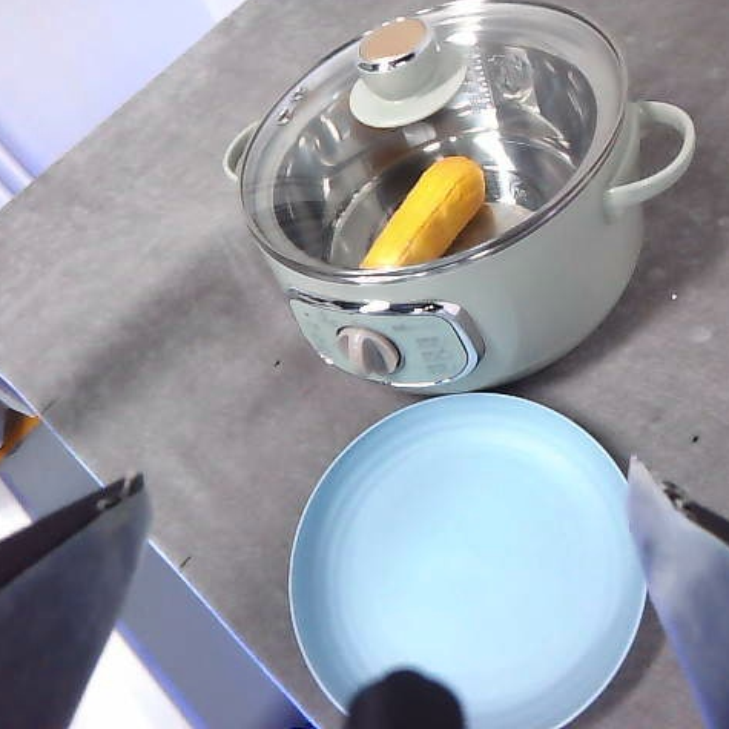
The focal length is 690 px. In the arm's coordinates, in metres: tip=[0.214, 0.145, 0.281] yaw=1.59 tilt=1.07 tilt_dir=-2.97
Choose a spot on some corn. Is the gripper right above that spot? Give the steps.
Corn: pixel (425, 214)
Spot straight below the gripper: below the image
Error right in the image: about -0.024 m
Error up in the image: about 0.293 m
Image right, in the arm's axes = (cos(yaw), sin(yaw)) = (cos(1.59), sin(1.59)) = (-0.019, 1.000)
Image up, in the arm's axes = (-sin(yaw), cos(yaw)) = (-1.000, -0.019)
Move = error right * image right + error up * image up = -0.024 * (-0.019, 1.000) + 0.293 * (-1.000, -0.019) = (-0.293, -0.030) m
New position = tip + move = (0.214, 0.145) + (-0.293, -0.030) = (-0.079, 0.115) m
Distance to move = sqrt((-0.293)^2 + (-0.030)^2) = 0.295 m
Lined up (within 0.02 m)? 0.295 >= 0.02, so no
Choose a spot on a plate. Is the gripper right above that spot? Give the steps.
Plate: pixel (470, 557)
Spot straight below the gripper: below the image
Error right in the image: about -0.024 m
Error up in the image: about 0.095 m
Image right, in the arm's axes = (cos(yaw), sin(yaw)) = (cos(1.59), sin(1.59)) = (-0.019, 1.000)
Image up, in the arm's axes = (-sin(yaw), cos(yaw)) = (-1.000, -0.019)
Move = error right * image right + error up * image up = -0.024 * (-0.019, 1.000) + 0.095 * (-1.000, -0.019) = (-0.095, -0.026) m
New position = tip + move = (0.214, 0.145) + (-0.095, -0.026) = (0.119, 0.119) m
Distance to move = sqrt((-0.095)^2 + (-0.026)^2) = 0.098 m
Lined up (within 0.02 m)? 0.098 >= 0.02, so no
